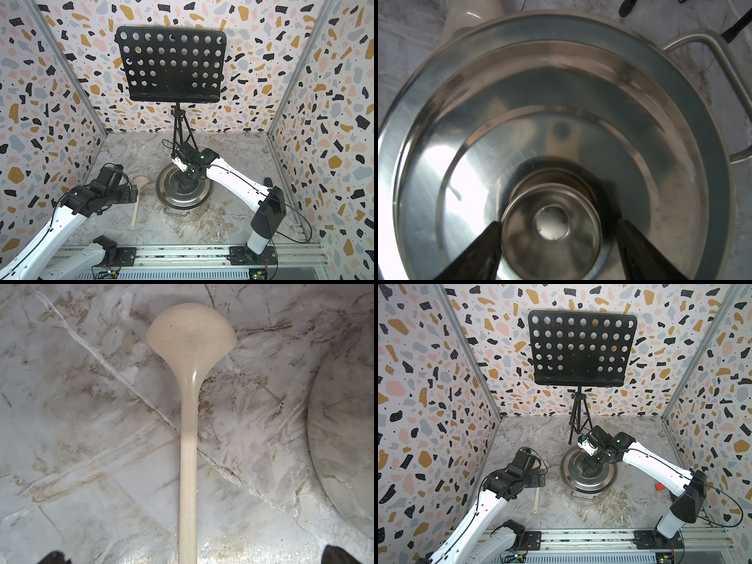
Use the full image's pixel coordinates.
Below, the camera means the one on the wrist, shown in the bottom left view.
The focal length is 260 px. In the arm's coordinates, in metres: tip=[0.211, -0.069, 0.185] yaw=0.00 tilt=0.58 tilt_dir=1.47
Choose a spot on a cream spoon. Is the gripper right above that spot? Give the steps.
Cream spoon: pixel (189, 416)
Where the gripper would land: (187, 490)
Offset right in the image ≈ 0.002 m
Offset up in the image ≈ 0.066 m
Image right, in the arm's axes = (cos(yaw), sin(yaw)) = (cos(0.00), sin(0.00)) = (1.000, 0.000)
Image up, in the arm's axes = (-sin(yaw), cos(yaw)) = (0.000, 1.000)
Move = offset right × image right + offset up × image up = 0.002 × (1.000, 0.000) + 0.066 × (0.000, 1.000) = (0.002, 0.066) m
Goal = tip + move = (0.211, -0.069) + (0.002, 0.066) = (0.213, -0.003) m
Length of the move = √(0.002² + 0.066²) = 0.066 m
Lined up (within 0.02 m)? 0.066 ≥ 0.02, so no
